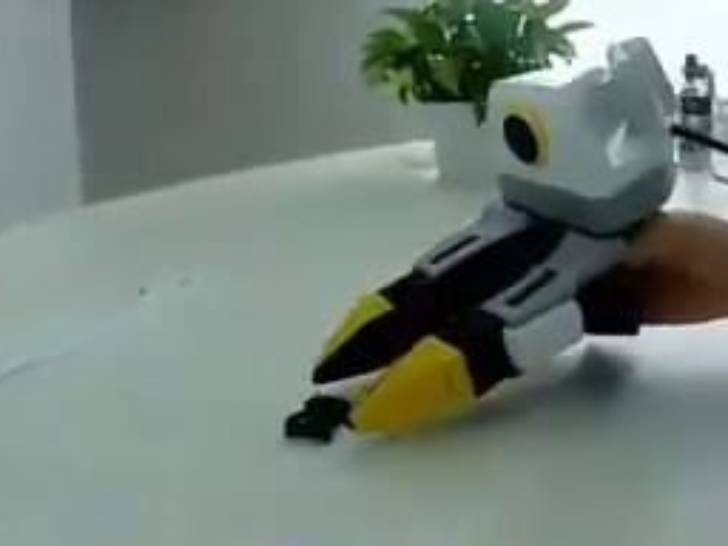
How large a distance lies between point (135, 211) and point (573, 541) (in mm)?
808

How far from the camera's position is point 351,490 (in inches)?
8.13

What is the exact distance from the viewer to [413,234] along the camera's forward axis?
1.933ft

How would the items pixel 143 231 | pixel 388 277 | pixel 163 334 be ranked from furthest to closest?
pixel 143 231 > pixel 388 277 > pixel 163 334

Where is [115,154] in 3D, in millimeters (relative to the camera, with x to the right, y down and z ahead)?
(-1432, -692, 3238)

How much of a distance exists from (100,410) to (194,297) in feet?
0.56

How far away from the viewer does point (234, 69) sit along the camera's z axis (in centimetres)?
269.5

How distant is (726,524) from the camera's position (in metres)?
0.16

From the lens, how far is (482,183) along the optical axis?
0.89 meters

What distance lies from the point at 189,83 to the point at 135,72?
16.67 inches

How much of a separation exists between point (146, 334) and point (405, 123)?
2158 mm

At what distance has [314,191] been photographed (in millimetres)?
906

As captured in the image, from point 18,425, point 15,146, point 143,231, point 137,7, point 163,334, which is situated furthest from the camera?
point 137,7

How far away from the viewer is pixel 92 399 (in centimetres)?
28.1

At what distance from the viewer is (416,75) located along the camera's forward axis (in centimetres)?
92.8

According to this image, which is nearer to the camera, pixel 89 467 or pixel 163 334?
pixel 89 467

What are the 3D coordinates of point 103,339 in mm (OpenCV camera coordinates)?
(-167, 42, 360)

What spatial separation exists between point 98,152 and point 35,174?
91.1 centimetres

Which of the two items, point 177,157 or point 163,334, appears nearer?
point 163,334

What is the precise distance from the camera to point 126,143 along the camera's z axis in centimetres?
316.8

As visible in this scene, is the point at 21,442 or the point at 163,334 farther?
the point at 163,334

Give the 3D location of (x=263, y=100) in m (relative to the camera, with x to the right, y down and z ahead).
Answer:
(-0.460, -0.793, 2.674)

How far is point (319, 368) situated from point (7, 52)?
2664 mm
